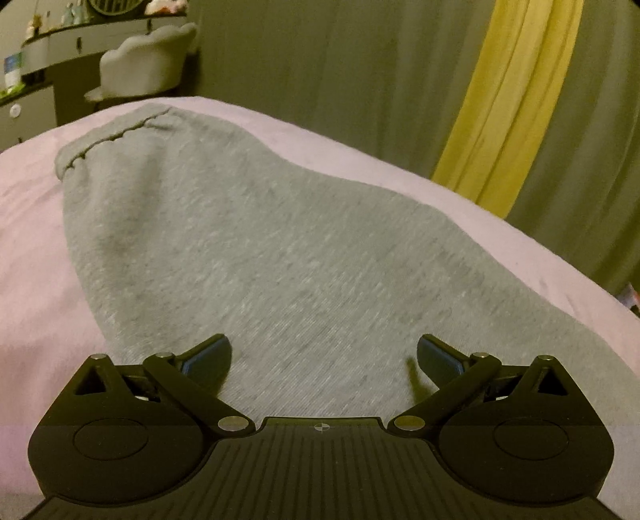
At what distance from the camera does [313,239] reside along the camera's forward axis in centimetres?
21.0

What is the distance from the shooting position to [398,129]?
38.78 inches

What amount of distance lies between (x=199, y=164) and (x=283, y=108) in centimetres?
106.2

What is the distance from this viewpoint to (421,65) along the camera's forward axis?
81.4 cm

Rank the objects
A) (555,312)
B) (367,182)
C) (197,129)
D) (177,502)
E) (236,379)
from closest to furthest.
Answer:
(177,502), (236,379), (555,312), (197,129), (367,182)

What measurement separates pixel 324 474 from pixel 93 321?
6.56 inches

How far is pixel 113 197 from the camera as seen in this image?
0.529ft

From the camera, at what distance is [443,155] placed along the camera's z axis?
2.970 feet

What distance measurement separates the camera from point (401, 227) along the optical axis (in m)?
0.229

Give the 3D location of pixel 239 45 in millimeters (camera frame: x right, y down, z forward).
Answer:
(-366, -979, 1034)

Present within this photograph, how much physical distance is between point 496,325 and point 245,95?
1352 millimetres

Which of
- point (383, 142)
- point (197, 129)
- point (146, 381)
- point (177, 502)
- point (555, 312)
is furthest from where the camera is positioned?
point (383, 142)

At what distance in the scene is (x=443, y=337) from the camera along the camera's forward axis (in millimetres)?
168

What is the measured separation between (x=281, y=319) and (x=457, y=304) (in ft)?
0.386

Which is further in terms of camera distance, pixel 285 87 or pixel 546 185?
pixel 285 87

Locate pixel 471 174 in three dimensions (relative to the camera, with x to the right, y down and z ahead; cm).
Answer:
(49.0, -29.6, 85.7)

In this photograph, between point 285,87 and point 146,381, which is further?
point 285,87

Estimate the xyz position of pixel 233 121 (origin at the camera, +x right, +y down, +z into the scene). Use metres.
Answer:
(-0.151, -0.249, 0.458)

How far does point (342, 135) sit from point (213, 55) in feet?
2.551

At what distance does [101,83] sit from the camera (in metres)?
0.838

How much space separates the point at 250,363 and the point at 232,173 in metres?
0.169

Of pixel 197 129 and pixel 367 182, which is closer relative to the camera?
pixel 197 129

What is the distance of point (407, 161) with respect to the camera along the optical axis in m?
1.032
